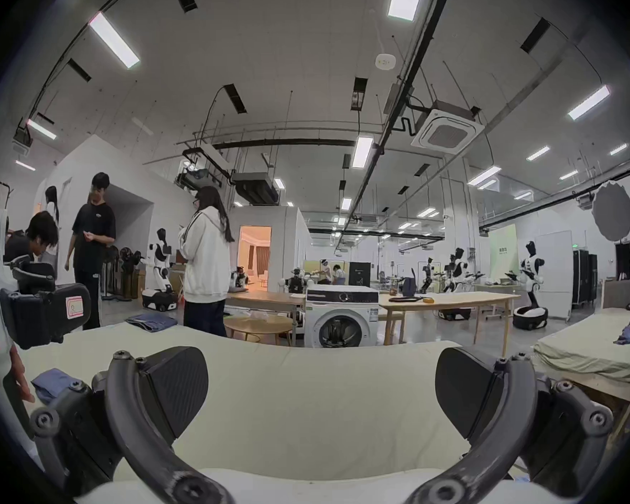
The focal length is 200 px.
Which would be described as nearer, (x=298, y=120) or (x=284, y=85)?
(x=284, y=85)

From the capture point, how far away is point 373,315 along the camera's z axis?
5.088 ft

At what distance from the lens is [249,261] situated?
22.703ft

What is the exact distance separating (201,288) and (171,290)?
2.84 metres

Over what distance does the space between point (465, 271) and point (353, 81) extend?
5051mm

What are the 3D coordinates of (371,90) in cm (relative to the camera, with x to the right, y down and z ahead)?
(138.5, -402.3, 388.9)

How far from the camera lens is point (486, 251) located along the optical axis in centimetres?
542.1

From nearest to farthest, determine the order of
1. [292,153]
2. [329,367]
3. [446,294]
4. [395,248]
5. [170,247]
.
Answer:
1. [329,367]
2. [446,294]
3. [170,247]
4. [292,153]
5. [395,248]

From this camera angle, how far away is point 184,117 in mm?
4657

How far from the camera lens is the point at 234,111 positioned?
4785 mm

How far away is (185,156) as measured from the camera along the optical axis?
14.207ft

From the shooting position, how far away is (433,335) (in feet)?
9.18

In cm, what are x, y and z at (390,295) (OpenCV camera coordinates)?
(85.2, 49.7, 216.3)

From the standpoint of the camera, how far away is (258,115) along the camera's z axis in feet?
16.43

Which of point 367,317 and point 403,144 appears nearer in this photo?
point 367,317

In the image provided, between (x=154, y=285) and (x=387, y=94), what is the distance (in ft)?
25.11

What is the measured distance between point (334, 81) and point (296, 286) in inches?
185.06

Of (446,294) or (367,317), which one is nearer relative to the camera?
(367,317)

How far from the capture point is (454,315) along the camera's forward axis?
351.8cm

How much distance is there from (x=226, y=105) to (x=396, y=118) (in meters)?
4.60

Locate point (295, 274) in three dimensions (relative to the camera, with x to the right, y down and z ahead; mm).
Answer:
(-300, 348, 3100)

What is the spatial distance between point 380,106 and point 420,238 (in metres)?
5.84

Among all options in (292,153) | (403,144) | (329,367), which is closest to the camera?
(329,367)
